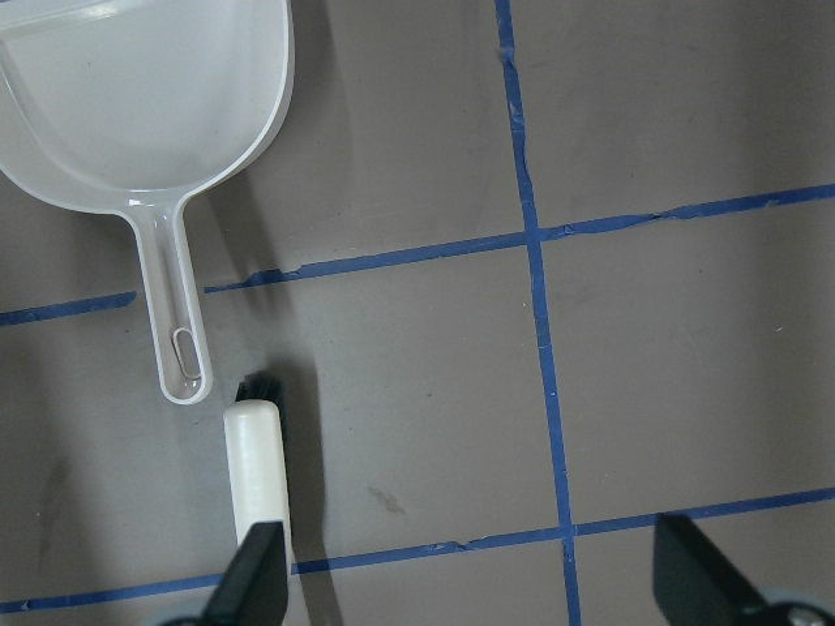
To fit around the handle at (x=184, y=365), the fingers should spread 3.1 centimeters.
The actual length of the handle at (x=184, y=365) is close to 13.1 centimeters.
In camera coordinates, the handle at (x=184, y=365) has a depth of 38.7 centimeters.
